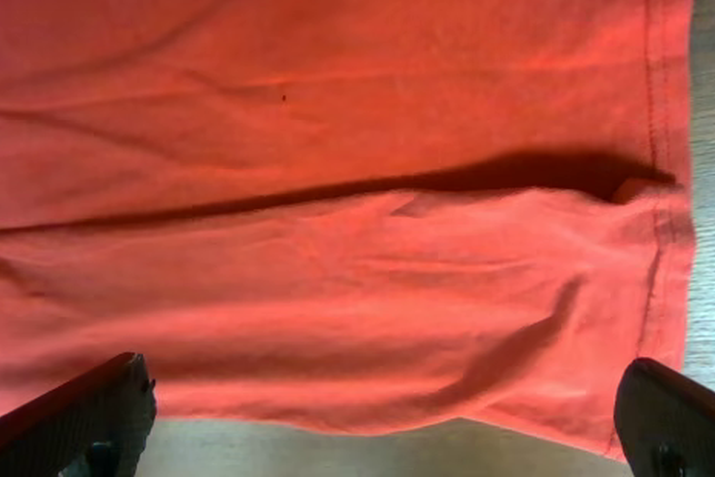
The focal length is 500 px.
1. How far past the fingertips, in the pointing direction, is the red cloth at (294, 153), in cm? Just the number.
16
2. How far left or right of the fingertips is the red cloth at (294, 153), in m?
left by 0.05
